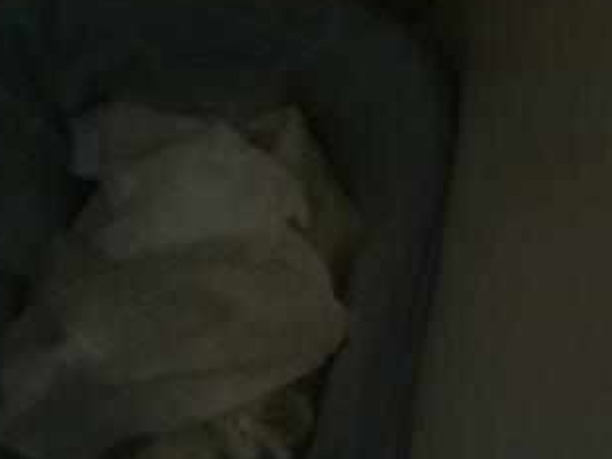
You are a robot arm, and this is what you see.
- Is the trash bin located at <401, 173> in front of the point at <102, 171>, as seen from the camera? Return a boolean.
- True
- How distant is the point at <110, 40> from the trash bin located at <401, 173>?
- The distance is about 182 millimetres.
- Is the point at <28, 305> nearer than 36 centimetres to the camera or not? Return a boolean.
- False
